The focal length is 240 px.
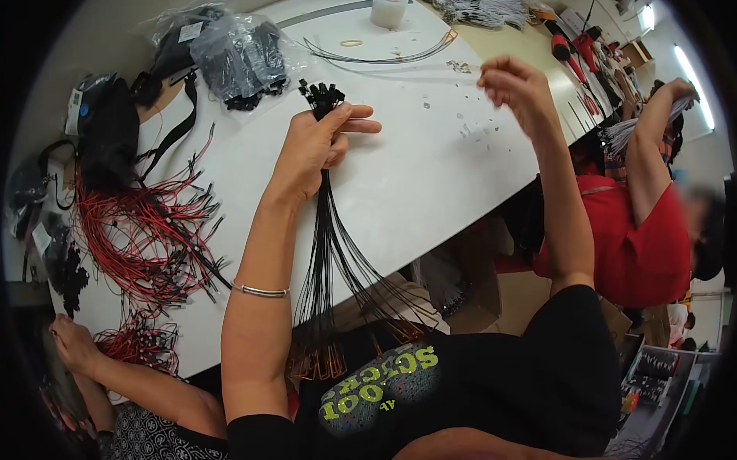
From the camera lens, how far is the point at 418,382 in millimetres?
226

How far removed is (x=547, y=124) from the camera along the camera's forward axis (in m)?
0.198

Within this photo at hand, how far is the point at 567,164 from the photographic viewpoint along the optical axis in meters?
0.212

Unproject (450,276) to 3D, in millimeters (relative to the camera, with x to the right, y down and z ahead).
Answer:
(372, 209, 1037)

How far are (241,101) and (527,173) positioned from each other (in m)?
0.463

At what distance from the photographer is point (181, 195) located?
0.842ft

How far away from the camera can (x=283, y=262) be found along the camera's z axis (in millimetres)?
233

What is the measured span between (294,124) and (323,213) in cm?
10.9

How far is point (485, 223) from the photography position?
85.2 centimetres

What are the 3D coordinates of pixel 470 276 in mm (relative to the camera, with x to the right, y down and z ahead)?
(461, 212, 1007)

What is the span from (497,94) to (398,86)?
15.1 centimetres

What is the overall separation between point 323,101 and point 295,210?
121 mm

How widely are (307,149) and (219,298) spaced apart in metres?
0.206

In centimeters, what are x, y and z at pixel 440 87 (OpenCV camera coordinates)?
(11.3, -22.8, 32.5)

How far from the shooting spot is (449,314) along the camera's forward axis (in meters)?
1.015

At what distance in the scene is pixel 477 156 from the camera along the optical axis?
32.4 centimetres

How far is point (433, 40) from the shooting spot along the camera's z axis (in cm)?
33.7
